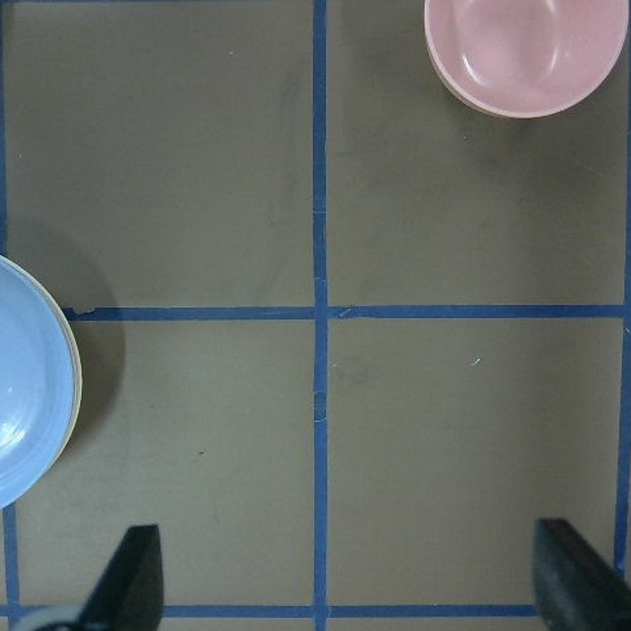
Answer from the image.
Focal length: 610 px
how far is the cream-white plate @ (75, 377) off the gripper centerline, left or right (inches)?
left: 7.0 in
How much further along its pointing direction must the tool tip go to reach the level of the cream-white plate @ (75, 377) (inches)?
roughly 11.4 in
